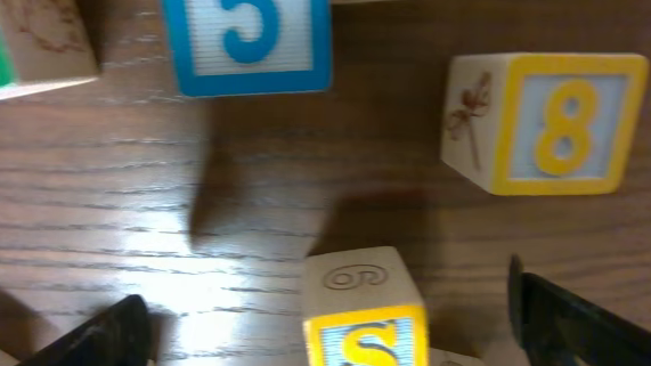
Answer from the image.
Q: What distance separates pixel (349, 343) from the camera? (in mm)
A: Its depth is about 93 mm.
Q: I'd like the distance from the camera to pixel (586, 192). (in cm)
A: 8.5 cm, roughly.
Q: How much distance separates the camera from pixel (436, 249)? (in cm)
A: 12.2 cm or so.
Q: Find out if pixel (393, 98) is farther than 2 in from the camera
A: Yes.
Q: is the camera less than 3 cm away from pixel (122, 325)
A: No.
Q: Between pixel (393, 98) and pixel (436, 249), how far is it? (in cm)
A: About 5.1 cm, straight-line.
